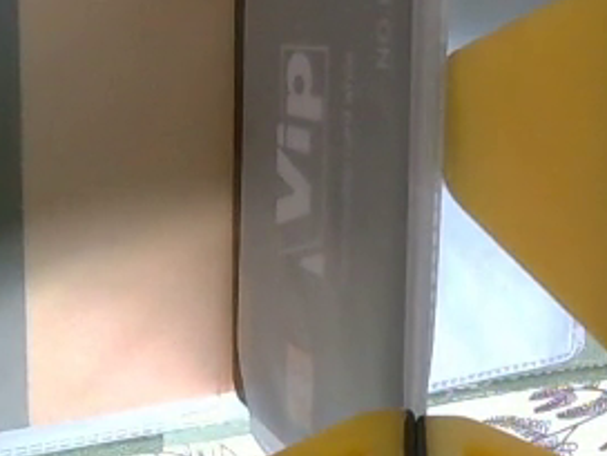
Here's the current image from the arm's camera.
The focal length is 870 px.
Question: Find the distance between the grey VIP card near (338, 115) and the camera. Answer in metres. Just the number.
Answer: 0.111

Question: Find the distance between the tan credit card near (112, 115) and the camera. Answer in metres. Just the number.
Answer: 0.135

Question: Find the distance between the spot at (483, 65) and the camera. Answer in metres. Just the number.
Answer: 0.082

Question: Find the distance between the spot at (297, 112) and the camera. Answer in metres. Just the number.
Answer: 0.122

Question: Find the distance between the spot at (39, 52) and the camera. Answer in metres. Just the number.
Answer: 0.129

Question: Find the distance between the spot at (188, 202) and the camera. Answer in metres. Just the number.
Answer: 0.142

